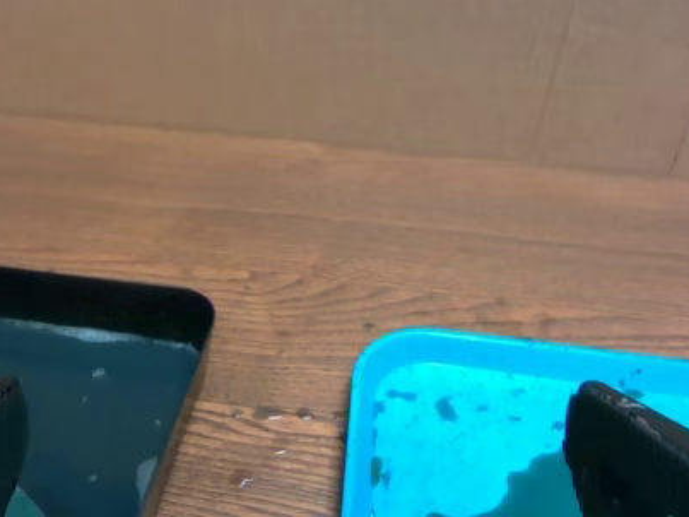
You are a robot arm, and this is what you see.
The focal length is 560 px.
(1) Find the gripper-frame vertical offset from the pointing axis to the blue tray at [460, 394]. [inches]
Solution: Down by 6.2in.
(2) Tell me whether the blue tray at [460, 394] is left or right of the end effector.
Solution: Right.
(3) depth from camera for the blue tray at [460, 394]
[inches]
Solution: 12.2in.
